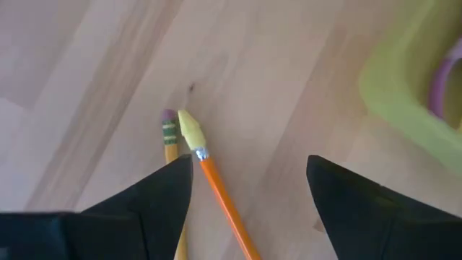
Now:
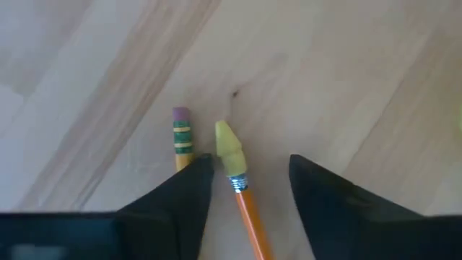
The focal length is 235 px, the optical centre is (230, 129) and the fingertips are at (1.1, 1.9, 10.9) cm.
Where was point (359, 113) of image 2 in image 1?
[283, 99]
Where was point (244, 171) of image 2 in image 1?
[204, 144]
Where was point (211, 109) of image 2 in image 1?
[175, 101]
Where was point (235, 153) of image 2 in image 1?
[194, 131]
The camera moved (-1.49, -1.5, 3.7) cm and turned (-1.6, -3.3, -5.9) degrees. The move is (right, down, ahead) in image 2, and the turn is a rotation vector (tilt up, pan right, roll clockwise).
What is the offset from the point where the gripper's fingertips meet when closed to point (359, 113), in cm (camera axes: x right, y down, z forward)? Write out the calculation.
Same point in image 1: (283, 99)
Lens distortion: small
Without the rotation = (283, 99) rotated by (1.6, 3.3, 5.9) degrees = (301, 98)
Shift in x = 301 - 359 = -58 px
Pixels from centre = 301 - 230 = 71 px
Depth = (focal length * move right - pixels from centre * move ahead) / shift = (235 * (-1.49) - 71 * 3.7) / (-58) = (-350.15 - 262.7) / (-58) = -612.85 / (-58) = 10.6 cm
Right of the camera = (x - centre x) * depth / focal length = (359 - 230) * 10.6 / 235 = 5.8 cm
Down from the camera = (y - centre y) * depth / focal length = (113 - 129) * 10.6 / 235 = -0.7 cm
Offset = (right, down, depth) - fingertips = (5.8, -0.7, 10.6) - (1.1, 1.9, 10.9) = (4.7, -2.6, -0.3) cm
Would closing now pinch that exact spot? no
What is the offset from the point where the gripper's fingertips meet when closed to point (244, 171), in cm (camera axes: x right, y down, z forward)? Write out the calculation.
Same point in image 1: (204, 144)
Lens distortion: small
Without the rotation = (204, 144) rotated by (1.6, 3.3, 5.9) degrees = (217, 135)
Shift in y = 135 - 171 = -36 px
Pixels from centre = 135 - 129 = 6 px
Depth = (focal length * move down - pixels from centre * move ahead) / shift = (235 * (-1.5) - 6 * 3.7) / (-36) = (-352.5 - 22.2) / (-36) = -374.7 / (-36) = 10.4 cm
Right of the camera = (x - centre x) * depth / focal length = (244 - 230) * 10.4 / 235 = 0.6 cm
Down from the camera = (y - centre y) * depth / focal length = (171 - 129) * 10.4 / 235 = 1.9 cm
Offset = (right, down, depth) - fingertips = (0.6, 1.9, 10.4) - (1.1, 1.9, 10.9) = (-0.5, 0.0, -0.5) cm
Would closing now pinch that exact spot? yes
